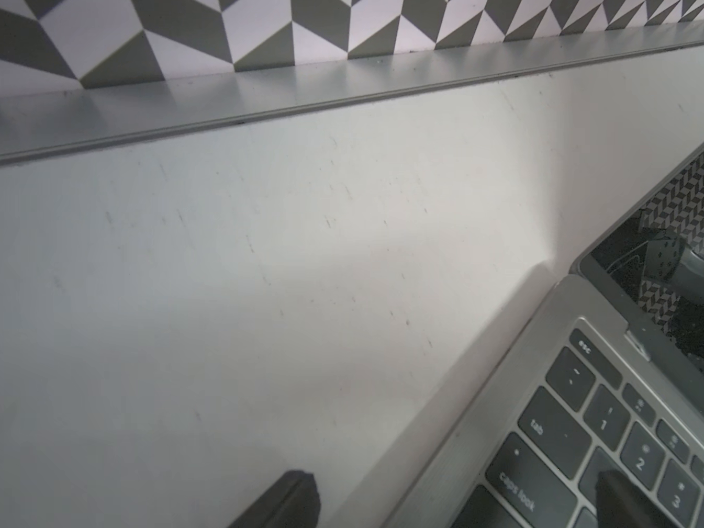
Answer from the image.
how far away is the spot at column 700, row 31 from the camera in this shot Around 25.0 cm.
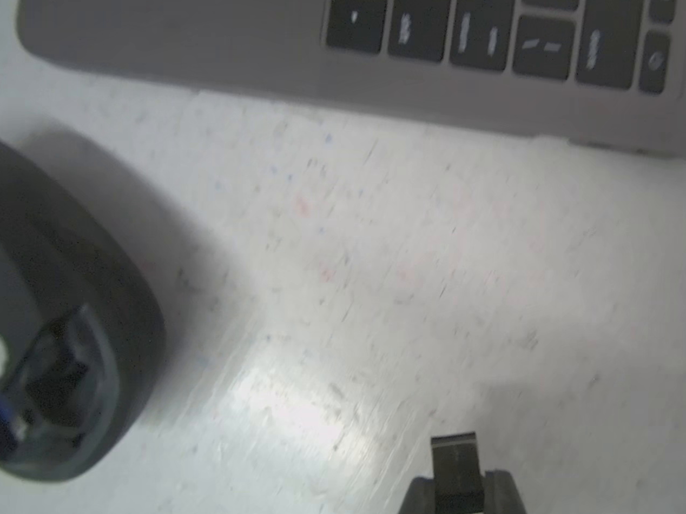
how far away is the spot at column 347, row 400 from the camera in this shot Around 11.5 cm.
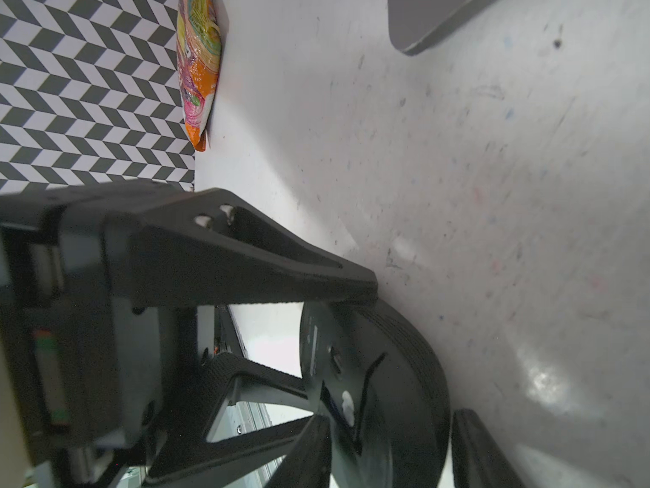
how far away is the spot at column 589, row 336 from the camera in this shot Around 5.8 cm.
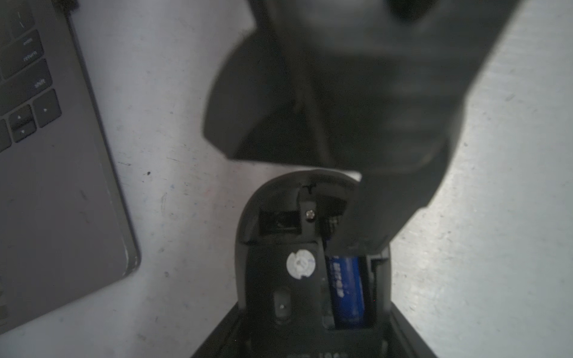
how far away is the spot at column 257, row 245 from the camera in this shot Around 7.8 cm.
